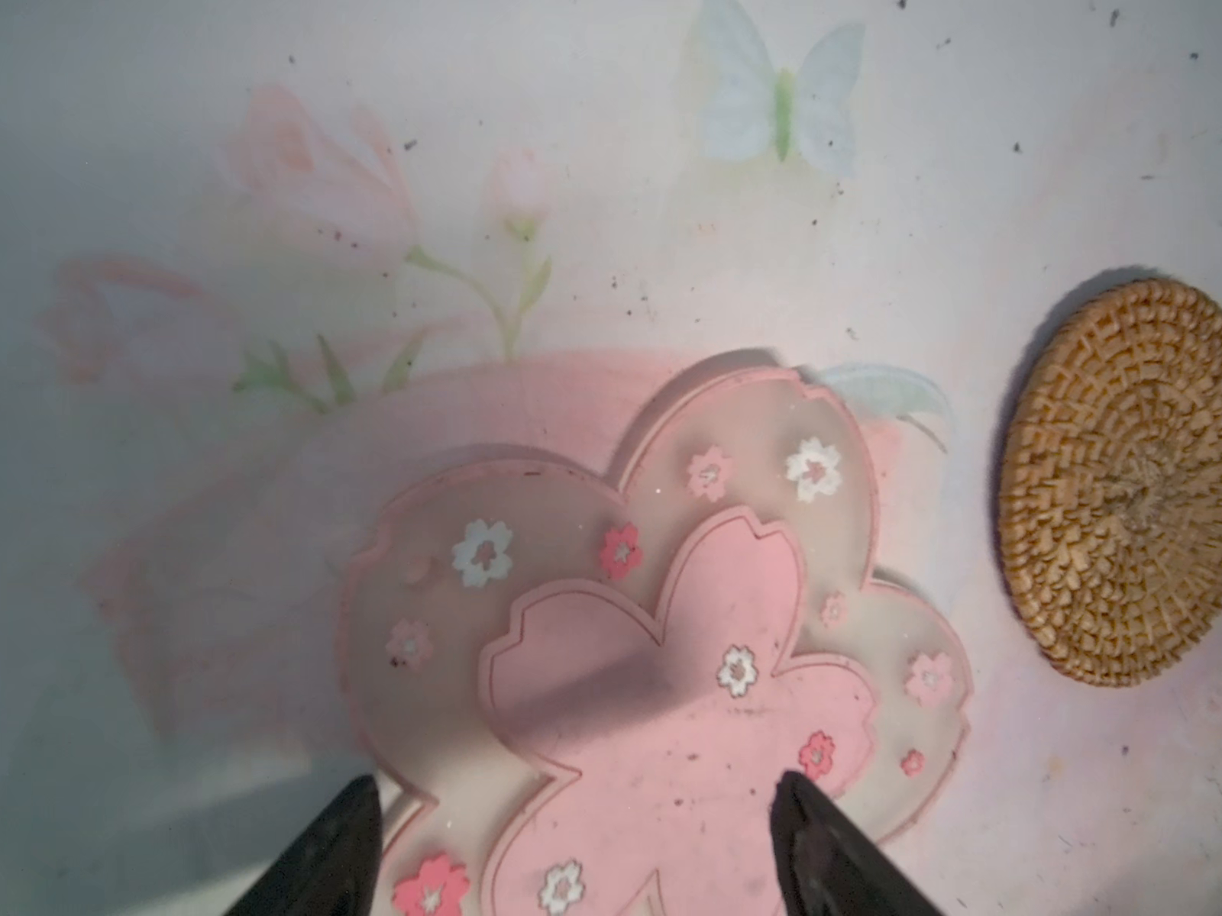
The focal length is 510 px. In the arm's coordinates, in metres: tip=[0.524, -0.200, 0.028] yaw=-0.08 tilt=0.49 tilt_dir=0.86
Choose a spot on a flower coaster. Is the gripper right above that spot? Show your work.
Flower coaster: at (653, 634)
Going straight down, the gripper lands at: (564, 744)
Error right in the picture ≈ 0.019 m
Error up in the picture ≈ 0.020 m
Picture right, in the arm's axes = (cos(yaw), sin(yaw)) = (cos(-0.08), sin(-0.08)) = (0.997, -0.080)
Picture up, in the arm's axes = (-sin(yaw), cos(yaw)) = (0.080, 0.997)
Move = error right × picture right + error up × picture up = 0.019 × (0.997, -0.080) + 0.020 × (0.080, 0.997) = (0.021, 0.018) m
New position = tip + move = (0.524, -0.200) + (0.021, 0.018) = (0.545, -0.182) m
Distance to move = √(0.021² + 0.018²) = 0.028 m
Lined up (within 0.02 m)? 0.028 ≥ 0.02, so no
